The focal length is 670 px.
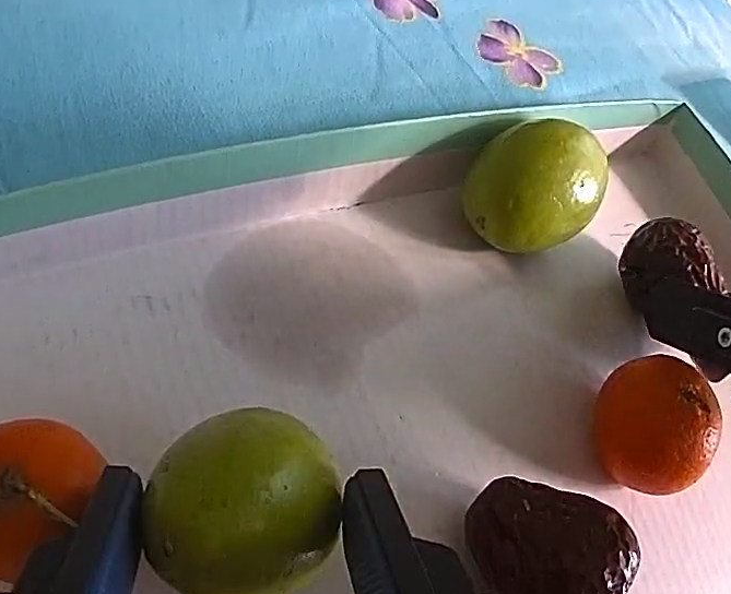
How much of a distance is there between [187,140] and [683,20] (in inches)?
12.90

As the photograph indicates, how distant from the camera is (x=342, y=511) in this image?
11.1cm

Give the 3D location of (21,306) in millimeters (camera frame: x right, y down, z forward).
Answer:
(-89, 2, 158)

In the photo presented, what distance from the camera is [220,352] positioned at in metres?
0.169

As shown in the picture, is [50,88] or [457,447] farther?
[50,88]

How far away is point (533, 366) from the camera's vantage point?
195 millimetres

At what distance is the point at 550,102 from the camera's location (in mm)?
268

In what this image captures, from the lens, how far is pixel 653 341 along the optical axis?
216mm

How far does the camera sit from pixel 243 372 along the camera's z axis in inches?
6.60

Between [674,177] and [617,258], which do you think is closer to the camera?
[617,258]

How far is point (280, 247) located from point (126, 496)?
0.104 m

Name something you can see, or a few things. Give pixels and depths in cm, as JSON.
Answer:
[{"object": "green fruit", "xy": [240, 507], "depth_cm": 10.0}]

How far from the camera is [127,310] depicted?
16.7 cm

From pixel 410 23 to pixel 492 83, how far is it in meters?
0.044

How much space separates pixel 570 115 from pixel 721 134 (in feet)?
0.436

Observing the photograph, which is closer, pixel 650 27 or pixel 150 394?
pixel 150 394

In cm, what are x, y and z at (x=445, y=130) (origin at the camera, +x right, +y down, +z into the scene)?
(2.5, -5.0, 20.0)

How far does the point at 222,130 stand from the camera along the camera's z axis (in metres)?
0.209
